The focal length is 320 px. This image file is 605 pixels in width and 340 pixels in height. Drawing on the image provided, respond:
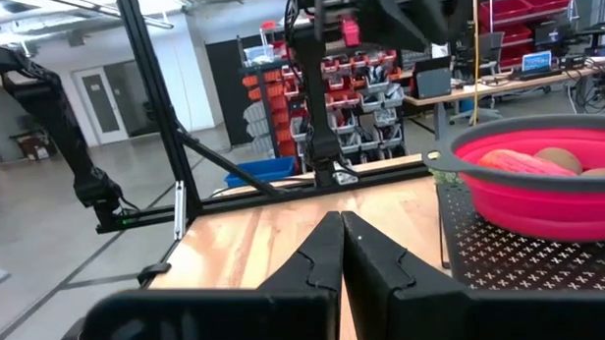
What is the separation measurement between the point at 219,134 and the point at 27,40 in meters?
3.207

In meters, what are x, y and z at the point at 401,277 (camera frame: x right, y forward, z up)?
(0.019, 0.061, -0.021)

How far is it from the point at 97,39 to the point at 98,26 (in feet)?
0.708

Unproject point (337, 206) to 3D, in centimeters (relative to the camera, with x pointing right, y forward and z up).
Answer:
(8.5, 77.7, -9.0)

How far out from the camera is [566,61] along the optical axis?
2500 millimetres

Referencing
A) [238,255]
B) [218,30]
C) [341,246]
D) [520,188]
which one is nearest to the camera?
[341,246]

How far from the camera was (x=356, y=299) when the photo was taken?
0.083 metres

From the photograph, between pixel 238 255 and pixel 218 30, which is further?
pixel 218 30

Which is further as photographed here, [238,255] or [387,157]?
[387,157]

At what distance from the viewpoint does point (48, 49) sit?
16.877 ft

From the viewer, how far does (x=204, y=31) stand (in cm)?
528.4

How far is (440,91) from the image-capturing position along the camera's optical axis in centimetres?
245.3

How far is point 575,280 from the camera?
24.5 cm

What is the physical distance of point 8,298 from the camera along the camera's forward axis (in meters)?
2.592

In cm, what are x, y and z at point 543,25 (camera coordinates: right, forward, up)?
(342.3, 443.0, 205.8)

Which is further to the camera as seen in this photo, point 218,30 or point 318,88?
point 218,30

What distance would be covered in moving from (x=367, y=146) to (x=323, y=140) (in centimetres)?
198.6

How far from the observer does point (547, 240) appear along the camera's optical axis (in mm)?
289

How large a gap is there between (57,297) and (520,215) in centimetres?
315.0

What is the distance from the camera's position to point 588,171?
0.323 meters

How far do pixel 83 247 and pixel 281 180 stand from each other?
3.160 m

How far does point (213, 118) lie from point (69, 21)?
256.7cm

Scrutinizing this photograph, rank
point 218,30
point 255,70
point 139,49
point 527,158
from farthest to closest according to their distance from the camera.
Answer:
point 218,30, point 255,70, point 139,49, point 527,158
